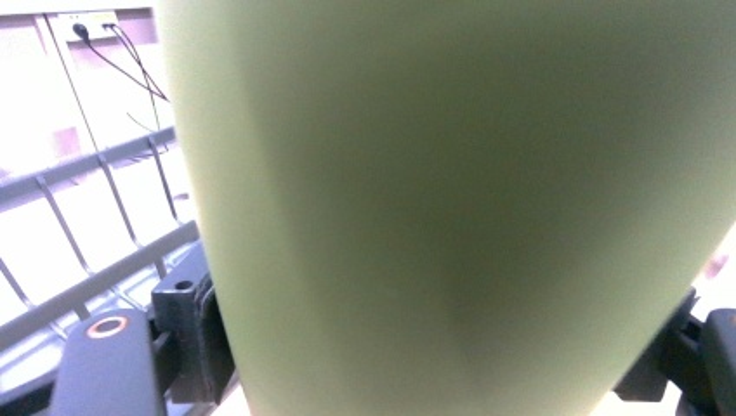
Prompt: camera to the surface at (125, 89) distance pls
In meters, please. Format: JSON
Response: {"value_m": 1.50}

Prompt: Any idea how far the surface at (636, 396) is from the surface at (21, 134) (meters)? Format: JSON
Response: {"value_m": 1.73}

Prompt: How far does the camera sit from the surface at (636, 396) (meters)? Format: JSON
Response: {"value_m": 0.07}

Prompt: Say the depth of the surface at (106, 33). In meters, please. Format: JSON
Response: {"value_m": 1.33}

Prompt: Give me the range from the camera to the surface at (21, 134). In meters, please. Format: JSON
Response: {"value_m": 1.26}

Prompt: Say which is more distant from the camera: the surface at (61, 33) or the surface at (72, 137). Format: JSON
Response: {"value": "surface at (72, 137)"}

